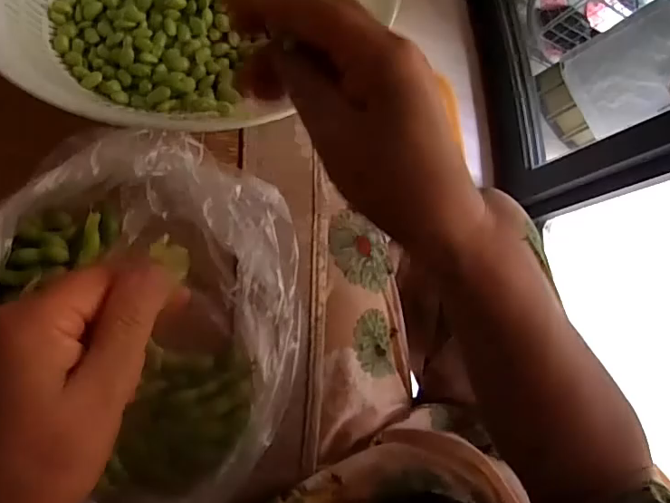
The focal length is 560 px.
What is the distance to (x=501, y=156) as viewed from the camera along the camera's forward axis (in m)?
1.206

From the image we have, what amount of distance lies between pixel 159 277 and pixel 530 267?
166mm

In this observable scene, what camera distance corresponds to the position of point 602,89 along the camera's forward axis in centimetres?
121.7

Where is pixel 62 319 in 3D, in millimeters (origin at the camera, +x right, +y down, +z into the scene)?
(-99, 24, 184)

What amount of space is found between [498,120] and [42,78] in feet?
3.646

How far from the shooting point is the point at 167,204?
0.357 metres

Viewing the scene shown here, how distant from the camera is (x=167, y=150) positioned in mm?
317

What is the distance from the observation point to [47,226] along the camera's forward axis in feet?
1.054

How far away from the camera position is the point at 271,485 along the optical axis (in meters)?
0.339

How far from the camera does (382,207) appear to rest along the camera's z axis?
0.749ft

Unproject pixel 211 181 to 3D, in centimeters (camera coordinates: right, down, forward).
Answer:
(-7.8, -4.6, 35.3)

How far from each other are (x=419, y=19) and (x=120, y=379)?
113.7 centimetres

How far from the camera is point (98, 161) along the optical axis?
0.293 m

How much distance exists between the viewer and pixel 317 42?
22.0 cm

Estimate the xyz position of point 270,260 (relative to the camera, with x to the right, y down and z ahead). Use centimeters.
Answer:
(-4.2, 0.6, 36.5)

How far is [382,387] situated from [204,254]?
18.8cm
